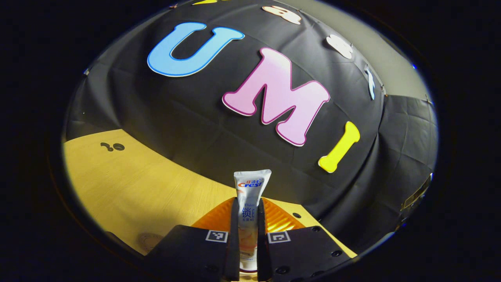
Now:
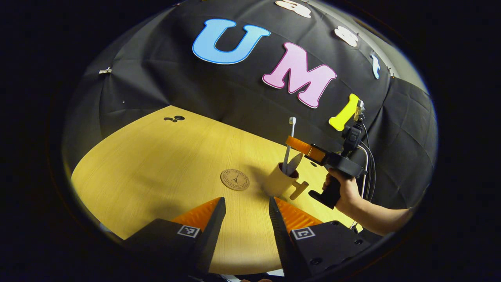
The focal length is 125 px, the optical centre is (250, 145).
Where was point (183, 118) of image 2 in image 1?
[122, 148]
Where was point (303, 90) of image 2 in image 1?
[284, 119]
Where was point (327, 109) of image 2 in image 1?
[317, 145]
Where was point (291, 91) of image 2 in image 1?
[266, 120]
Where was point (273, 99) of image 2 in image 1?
[238, 133]
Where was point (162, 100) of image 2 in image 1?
[114, 120]
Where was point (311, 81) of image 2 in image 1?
[296, 105]
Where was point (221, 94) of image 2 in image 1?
[168, 121]
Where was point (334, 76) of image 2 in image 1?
[327, 97]
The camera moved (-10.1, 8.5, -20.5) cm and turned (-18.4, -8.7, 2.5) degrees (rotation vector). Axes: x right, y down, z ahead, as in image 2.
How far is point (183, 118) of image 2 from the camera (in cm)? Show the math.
In image 1: (122, 148)
Lens distortion: too large to triangulate
Depth ≈ 54.7 cm
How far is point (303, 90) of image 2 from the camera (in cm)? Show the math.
In image 1: (284, 119)
Lens distortion: too large to triangulate
Depth ≈ 56.1 cm
